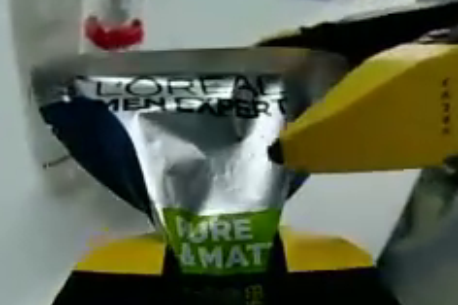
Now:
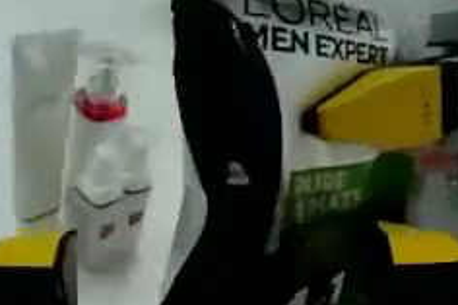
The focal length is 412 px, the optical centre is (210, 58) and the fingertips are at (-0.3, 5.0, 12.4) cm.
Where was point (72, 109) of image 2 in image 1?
[82, 38]
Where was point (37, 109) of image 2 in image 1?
[44, 40]
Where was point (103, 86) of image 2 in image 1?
[112, 9]
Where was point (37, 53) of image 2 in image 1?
out of view
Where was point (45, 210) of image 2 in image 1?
[66, 151]
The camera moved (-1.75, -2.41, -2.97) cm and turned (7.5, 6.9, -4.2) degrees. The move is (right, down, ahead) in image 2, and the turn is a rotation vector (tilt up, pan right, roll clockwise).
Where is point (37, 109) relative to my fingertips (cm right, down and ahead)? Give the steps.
Same point in image 1: (44, 40)
Lens distortion: significant, but it mostly cancels in the depth
Without the rotation = (44, 40) rotated by (-7.5, -6.9, 4.2) degrees = (-17, 80)
Shift in x = -17 - 37 = -54 px
Pixels from centre = -17 - 210 = -227 px
Depth = (focal length × move right - pixels from centre × move ahead) / shift = (412 × (-1.75) - (-227) × (-2.97)) / (-54) = (-721 - 674.19) / (-54) = -1395.19 / (-54) = 25.8 cm
Right of the camera ≈ -11.6 cm
Down from the camera ≈ 3.5 cm
From the fingertips = (right, down, depth) - fingertips = (-11.6, 3.5, 25.8) - (-0.3, 5.0, 12.4) = (-11.3, -1.5, 13.4) cm
Between the fingers? no
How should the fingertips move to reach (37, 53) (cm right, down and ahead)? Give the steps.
Same point in image 1: out of view, so can't triangulate
Depth by eye ≈ 24.3 cm
Right of the camera ≈ -10.8 cm
Down from the camera ≈ -0.3 cm
From the fingertips = (right, down, depth) - fingertips = (-10.8, -0.3, 24.3) - (-0.3, 5.0, 12.4) = (-10.5, -5.3, 11.9) cm
Between the fingers? no
